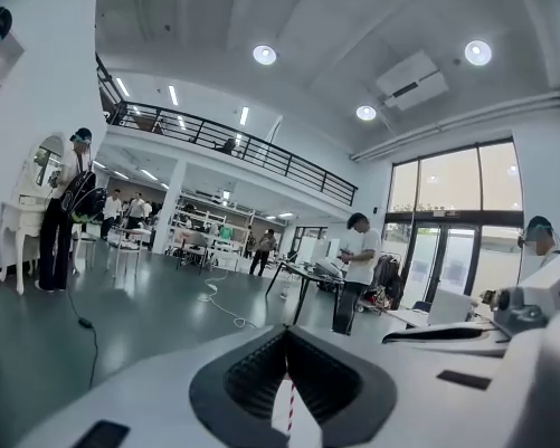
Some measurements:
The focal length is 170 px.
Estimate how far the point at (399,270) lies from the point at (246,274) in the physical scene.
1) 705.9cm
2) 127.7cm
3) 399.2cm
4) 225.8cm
3

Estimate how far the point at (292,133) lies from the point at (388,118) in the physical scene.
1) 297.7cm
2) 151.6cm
1

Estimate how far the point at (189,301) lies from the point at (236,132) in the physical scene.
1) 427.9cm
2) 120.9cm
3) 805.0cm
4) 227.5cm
1

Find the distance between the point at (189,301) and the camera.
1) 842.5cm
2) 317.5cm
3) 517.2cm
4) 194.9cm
4

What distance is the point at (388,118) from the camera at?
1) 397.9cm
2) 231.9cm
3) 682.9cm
1

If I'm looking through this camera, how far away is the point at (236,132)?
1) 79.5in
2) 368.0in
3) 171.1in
3

